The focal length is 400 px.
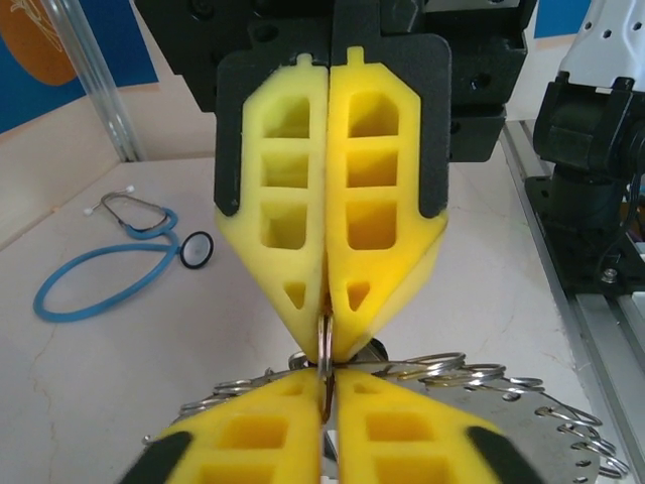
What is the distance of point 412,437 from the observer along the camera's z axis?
0.236ft

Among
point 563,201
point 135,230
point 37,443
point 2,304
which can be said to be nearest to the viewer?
point 37,443

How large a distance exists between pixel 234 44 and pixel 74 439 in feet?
1.077

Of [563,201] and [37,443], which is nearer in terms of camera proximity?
[37,443]

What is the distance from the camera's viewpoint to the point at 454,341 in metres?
0.319

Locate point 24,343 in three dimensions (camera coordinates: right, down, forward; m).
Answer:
(-0.302, 0.103, 0.397)

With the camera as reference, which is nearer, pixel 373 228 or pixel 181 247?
pixel 373 228

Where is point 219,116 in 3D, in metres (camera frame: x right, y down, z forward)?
(-0.023, -0.028, 0.088)

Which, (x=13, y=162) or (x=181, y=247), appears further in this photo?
(x=13, y=162)

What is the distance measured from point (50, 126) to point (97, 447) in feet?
1.996

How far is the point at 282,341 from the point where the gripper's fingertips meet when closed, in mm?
262

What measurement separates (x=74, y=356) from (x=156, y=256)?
150 mm

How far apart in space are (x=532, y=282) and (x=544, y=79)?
417 mm

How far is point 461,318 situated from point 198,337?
9.33 inches

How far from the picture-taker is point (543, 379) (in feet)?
0.916

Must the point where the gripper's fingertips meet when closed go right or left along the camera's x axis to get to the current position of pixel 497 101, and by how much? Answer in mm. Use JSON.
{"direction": "right", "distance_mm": 51}

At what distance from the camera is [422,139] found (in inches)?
3.18

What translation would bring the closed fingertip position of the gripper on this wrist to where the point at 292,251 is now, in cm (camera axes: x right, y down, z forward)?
(-0.8, -3.3, -1.1)

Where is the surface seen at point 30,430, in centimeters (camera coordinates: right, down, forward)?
(-23.3, 15.0, 31.3)

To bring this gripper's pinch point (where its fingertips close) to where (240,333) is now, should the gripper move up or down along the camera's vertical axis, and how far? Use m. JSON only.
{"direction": "down", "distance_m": 0.049}

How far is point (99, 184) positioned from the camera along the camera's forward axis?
71.1 cm

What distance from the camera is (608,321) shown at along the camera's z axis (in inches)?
12.29

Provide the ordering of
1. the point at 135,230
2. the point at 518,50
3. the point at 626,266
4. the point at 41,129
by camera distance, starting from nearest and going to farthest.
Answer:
the point at 518,50
the point at 626,266
the point at 135,230
the point at 41,129

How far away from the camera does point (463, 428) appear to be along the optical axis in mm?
64

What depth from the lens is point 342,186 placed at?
0.269ft

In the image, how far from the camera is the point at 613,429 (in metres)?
0.247
